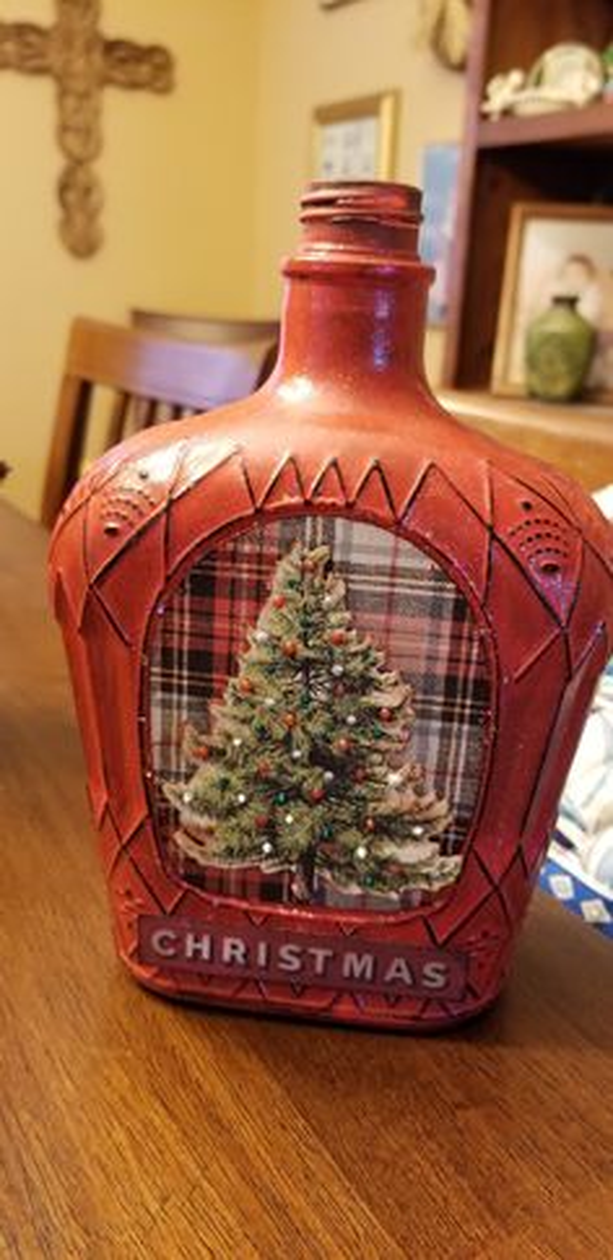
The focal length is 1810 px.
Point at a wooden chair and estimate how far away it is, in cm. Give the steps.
Location: (136, 390)
Edge pixels: (53, 432), (268, 339)
Size in the image = sqrt((268 - 53)^2 + (432 - 339)^2) = 234 px
Actual size: about 35.8 cm
Distance = focal length * actual size / size in the image = 1810 * 35.8 / 234 = 276.9 cm
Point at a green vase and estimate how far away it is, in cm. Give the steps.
Location: (559, 352)
Edge pixels: (551, 401), (567, 297)
Size in the image = sqrt((567 - 551)^2 + (401 - 297)^2) = 105 px
Actual size: about 16.3 cm
Distance = focal length * actual size / size in the image = 1810 * 16.3 / 105 = 281.0 cm
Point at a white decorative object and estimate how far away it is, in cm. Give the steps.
Location: (549, 84)
Edge pixels: (481, 107), (601, 66)
Size in the image = sqrt((601 - 481)^2 + (107 - 66)^2) = 127 px
Actual size: about 19.2 cm
Distance = focal length * actual size / size in the image = 1810 * 19.2 / 127 = 273.6 cm
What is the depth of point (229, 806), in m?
1.55
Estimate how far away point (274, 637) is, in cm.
152.0
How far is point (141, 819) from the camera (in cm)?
156.8
